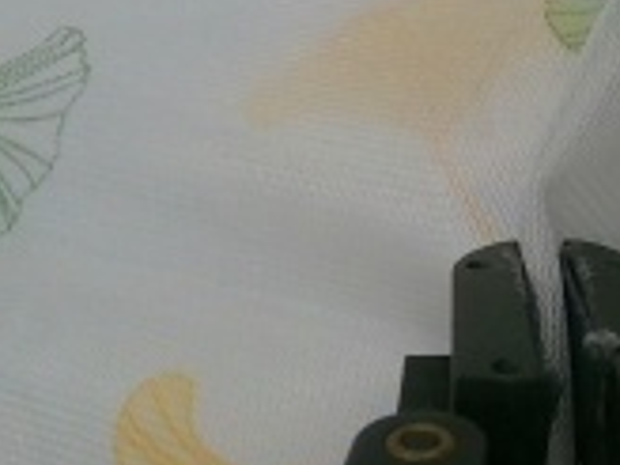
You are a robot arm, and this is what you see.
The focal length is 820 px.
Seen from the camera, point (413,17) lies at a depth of 161 mm.
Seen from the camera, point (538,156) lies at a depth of 127 mm.
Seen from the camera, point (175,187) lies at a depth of 170 mm.
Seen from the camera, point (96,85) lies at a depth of 187 mm.
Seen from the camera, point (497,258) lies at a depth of 98 mm.
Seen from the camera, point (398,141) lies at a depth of 144 mm.
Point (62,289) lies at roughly 173 mm from the camera.
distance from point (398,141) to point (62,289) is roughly 74 mm
